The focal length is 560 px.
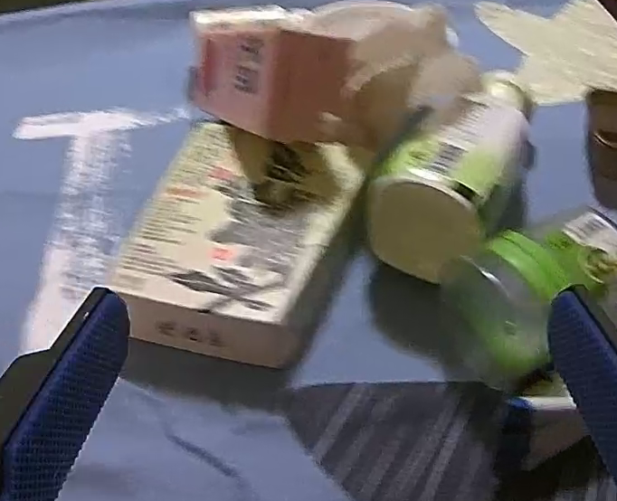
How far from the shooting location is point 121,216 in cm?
27.7

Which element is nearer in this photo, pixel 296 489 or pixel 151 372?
pixel 296 489

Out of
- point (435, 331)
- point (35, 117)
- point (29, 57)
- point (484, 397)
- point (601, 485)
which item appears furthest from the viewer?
point (29, 57)

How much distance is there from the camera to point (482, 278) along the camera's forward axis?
18.6cm

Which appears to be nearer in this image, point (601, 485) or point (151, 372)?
point (601, 485)

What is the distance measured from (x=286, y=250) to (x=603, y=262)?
0.123 m

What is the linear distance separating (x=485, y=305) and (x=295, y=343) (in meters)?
0.073

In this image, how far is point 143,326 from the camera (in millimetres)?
216

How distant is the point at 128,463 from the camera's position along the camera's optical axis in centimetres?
18.7

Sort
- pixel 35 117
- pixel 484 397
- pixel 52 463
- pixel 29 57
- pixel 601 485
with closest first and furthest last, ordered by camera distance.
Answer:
pixel 52 463 → pixel 601 485 → pixel 484 397 → pixel 35 117 → pixel 29 57

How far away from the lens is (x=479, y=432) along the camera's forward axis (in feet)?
0.640

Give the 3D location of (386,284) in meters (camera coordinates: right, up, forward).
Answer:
(0.035, -0.015, 0.247)

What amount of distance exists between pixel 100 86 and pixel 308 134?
205 mm

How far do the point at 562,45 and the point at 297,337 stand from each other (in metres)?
0.353

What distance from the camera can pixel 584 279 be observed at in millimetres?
184

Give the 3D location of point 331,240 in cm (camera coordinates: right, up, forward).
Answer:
(0.9, 0.4, 23.0)

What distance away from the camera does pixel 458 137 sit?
23.1 centimetres

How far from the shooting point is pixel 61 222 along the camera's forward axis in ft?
0.895

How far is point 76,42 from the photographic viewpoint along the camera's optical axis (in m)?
0.399

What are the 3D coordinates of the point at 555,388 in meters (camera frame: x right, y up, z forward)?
(0.089, -0.054, 0.188)

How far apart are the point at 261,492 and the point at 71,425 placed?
109mm

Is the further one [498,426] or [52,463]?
[498,426]

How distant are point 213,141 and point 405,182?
0.105 metres
